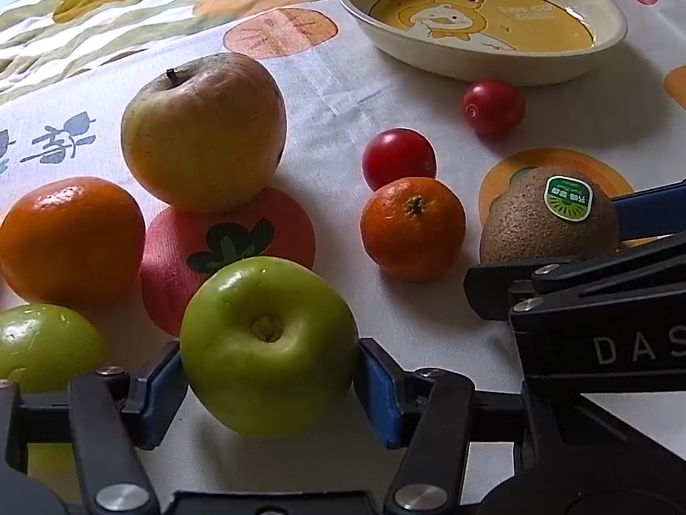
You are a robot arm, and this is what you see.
Query: If pixel size alone were used to judge real size, would that method underestimate or overestimate the round green apple at x=267, y=337 relative to the red cherry tomato at x=395, y=154?
Result: overestimate
Query: Would sliding the large yellow-brown apple at x=203, y=132 a little rightward in the image bring it nearer to the red cherry tomato at x=395, y=154?
Result: yes
Query: If something is placed just left of the red cherry tomato at x=395, y=154 in the picture, is it on the side of the red cherry tomato at x=395, y=154 that faces the round green apple at x=267, y=337?
Result: yes
Query: Would it be incorrect to say the large yellow-brown apple at x=203, y=132 sits farther from the lens than the round green apple at x=267, y=337?
Result: no
